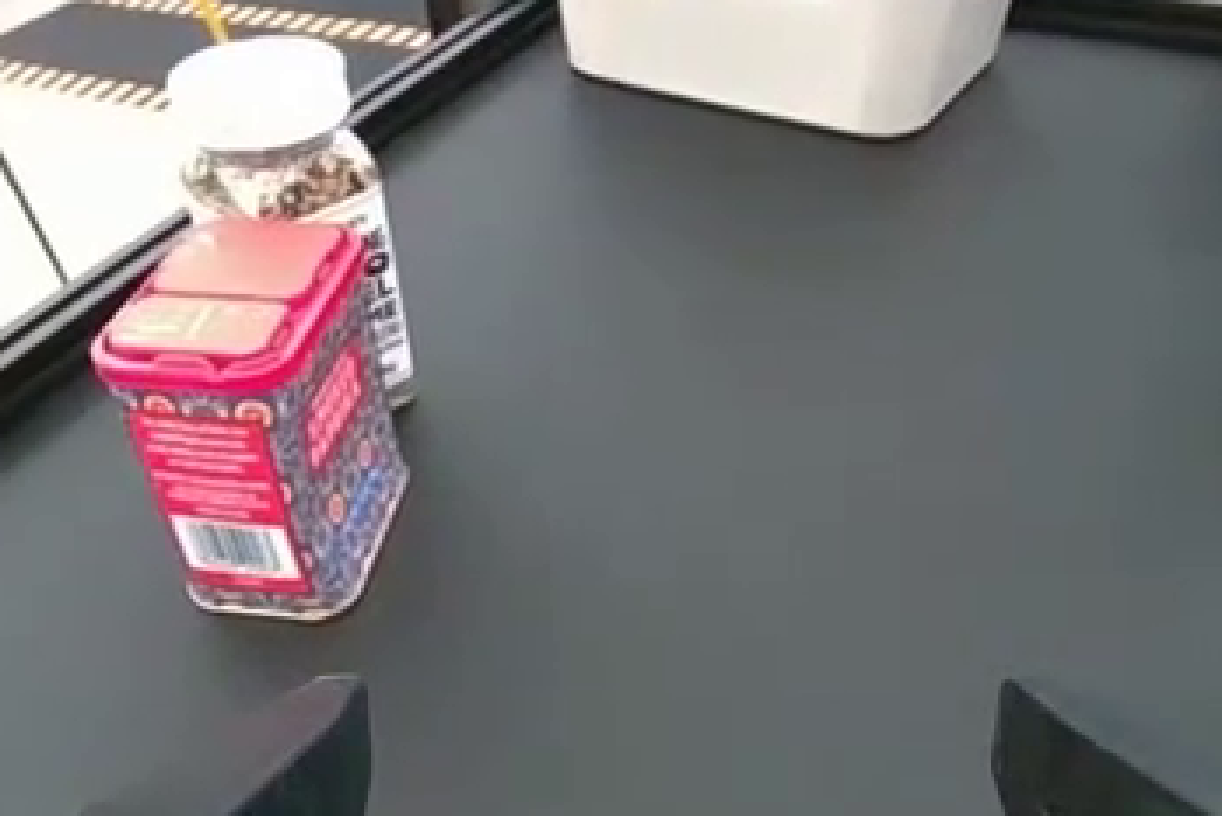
The overall length of the pink-lidded box works out to 10.0 cm.
The estimated distance from the white-lidded jar located at (278, 166) to the white lid located at (257, 92) is 2.0 cm.
